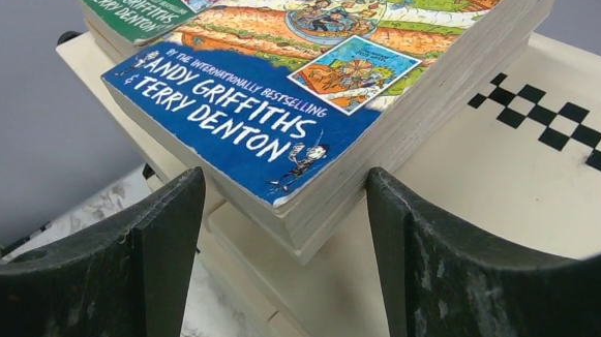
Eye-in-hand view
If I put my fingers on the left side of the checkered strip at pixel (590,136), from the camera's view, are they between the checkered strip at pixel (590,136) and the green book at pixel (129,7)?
Yes.

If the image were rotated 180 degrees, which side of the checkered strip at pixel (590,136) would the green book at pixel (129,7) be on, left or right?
Right.

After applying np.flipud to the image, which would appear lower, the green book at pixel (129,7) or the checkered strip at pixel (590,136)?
The green book.

